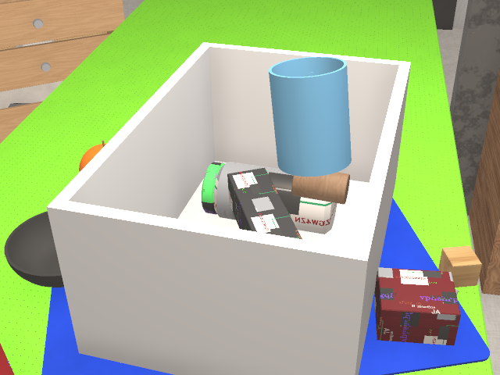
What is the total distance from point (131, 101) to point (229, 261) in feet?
2.10

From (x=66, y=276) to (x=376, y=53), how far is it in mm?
858

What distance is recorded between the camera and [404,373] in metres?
0.61

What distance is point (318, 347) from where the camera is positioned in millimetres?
533

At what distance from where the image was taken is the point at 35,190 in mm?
871

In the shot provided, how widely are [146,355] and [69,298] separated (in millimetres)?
87

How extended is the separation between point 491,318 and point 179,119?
1287 mm

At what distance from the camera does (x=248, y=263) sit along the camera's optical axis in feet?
1.66

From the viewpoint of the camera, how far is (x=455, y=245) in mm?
762

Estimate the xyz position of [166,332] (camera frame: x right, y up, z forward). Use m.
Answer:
(-0.073, -0.127, 0.576)

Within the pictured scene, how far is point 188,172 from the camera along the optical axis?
2.686 feet

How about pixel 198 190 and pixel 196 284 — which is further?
pixel 198 190

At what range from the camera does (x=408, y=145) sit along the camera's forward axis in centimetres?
95.8

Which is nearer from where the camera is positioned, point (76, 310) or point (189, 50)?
point (76, 310)

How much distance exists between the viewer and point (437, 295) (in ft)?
2.06

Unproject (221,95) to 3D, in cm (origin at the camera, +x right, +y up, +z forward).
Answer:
(-3.7, 12.0, 85.9)

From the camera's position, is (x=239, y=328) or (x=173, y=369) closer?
(x=239, y=328)
